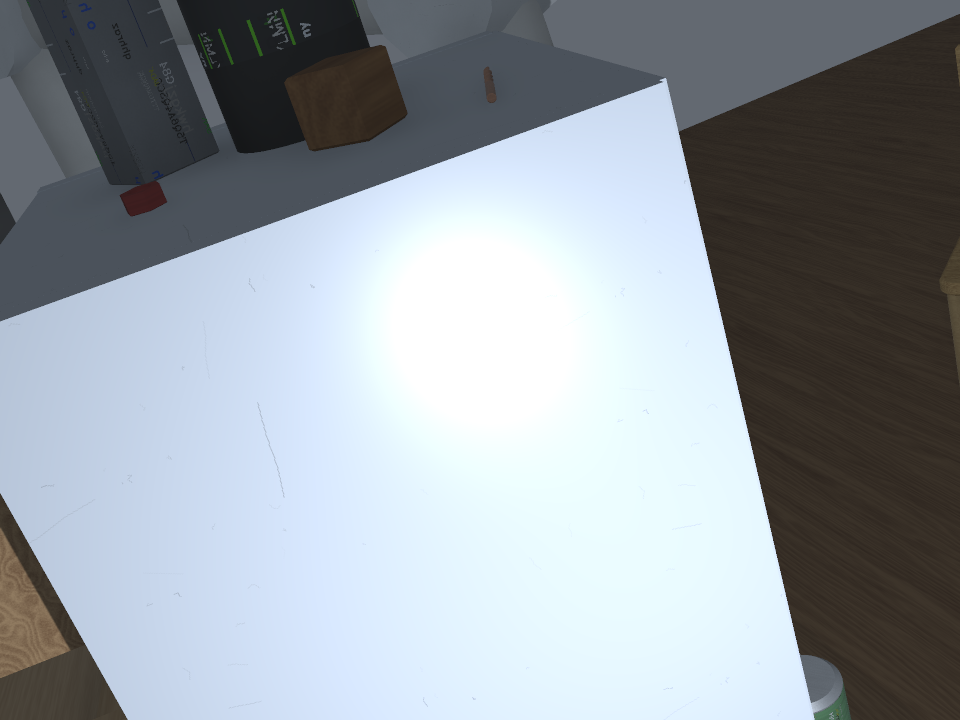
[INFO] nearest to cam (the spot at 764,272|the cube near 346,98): The cube near 346,98
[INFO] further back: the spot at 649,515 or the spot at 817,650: The spot at 817,650
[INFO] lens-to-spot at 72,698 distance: 0.59 meters
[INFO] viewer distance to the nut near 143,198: 0.45 meters
